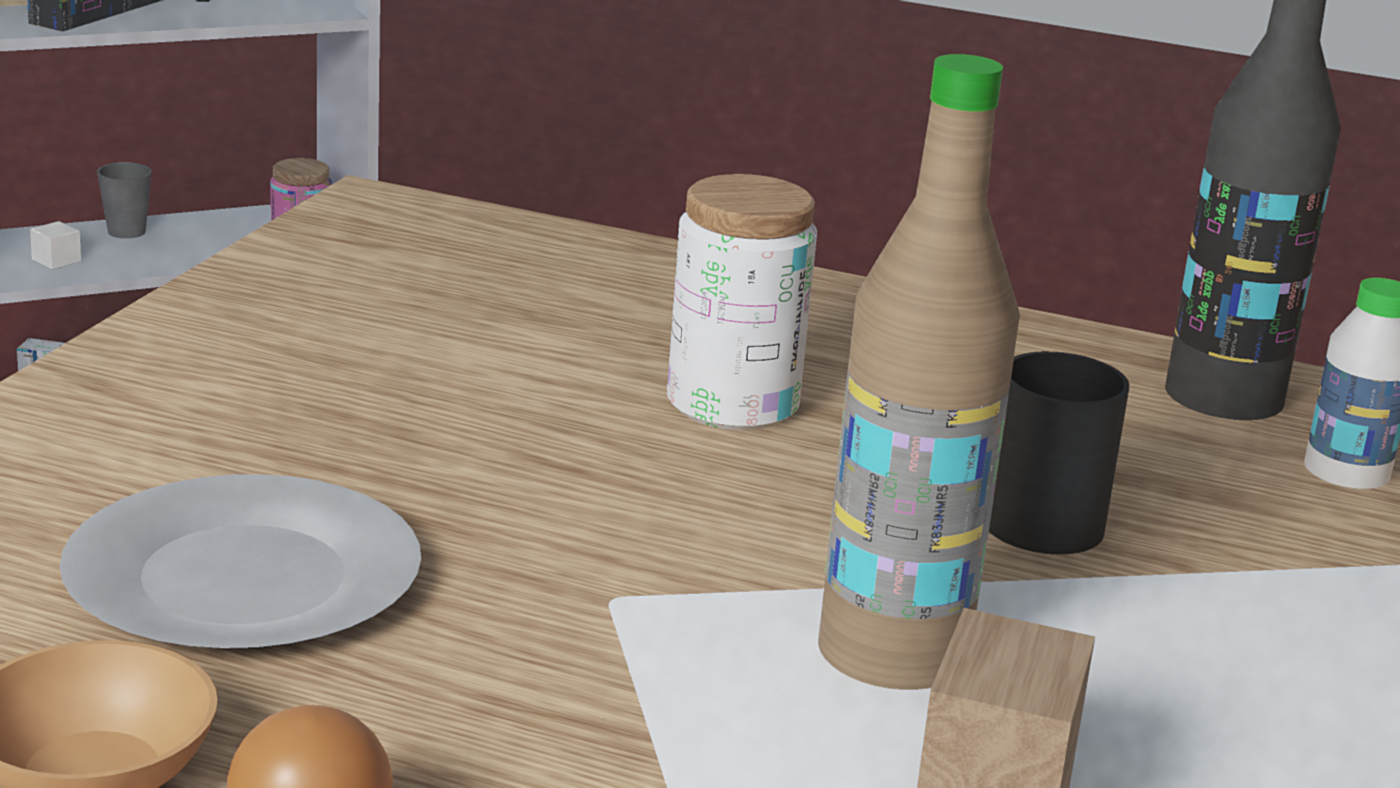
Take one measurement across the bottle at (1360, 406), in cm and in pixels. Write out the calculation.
Physical size ≈ 12.5 cm
Endpoints: (1344, 485), (1387, 279)
Size in the image = √((1387 - 1344)² + (485 - 279)²) = 210 px
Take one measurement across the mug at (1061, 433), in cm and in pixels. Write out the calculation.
Physical size ≈ 11.4 cm
Endpoints: (1044, 553), (1074, 354)
Size in the image = √((1074 - 1044)² + (553 - 354)²) = 201 px
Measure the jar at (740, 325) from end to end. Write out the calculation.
Physical size ≈ 15.2 cm
Endpoints: (733, 429), (752, 175)
Size in the image = √((752 - 733)² + (429 - 175)²) = 255 px
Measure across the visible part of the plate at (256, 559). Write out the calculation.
Physical size ≈ 17.6 cm
Endpoints: (60, 569), (419, 552)
Size in the image = √((419 - 60)² + (569 - 552)²) = 359 px
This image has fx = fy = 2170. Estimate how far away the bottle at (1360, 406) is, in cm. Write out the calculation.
Distance = focal length × physical size / size in the image = 2170 × 12.5 / 210 = 129.2 cm
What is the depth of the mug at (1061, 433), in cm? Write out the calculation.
Distance = focal length × physical size / size in the image = 2170 × 11.4 / 201 = 123.1 cm
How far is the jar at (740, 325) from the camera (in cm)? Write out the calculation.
Distance = focal length × physical size / size in the image = 2170 × 15.2 / 255 = 129.3 cm
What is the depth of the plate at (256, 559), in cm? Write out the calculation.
Distance = focal length × physical size / size in the image = 2170 × 17.6 / 359 = 106.4 cm
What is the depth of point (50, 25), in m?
2.564
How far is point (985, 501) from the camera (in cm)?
102.3
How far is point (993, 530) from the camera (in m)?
1.200
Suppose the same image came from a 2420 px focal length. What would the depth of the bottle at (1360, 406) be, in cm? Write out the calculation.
Distance = focal length × physical size / size in the image = 2420 × 12.5 / 210 = 144.0 cm
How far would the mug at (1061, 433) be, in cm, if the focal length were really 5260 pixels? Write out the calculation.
Distance = focal length × physical size / size in the image = 5260 × 11.4 / 201 = 298.3 cm
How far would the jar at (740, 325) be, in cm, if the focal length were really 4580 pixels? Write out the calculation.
Distance = focal length × physical size / size in the image = 4580 × 15.2 / 255 = 273.0 cm
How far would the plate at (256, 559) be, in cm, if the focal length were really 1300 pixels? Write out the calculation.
Distance = focal length × physical size / size in the image = 1300 × 17.6 / 359 = 63.7 cm
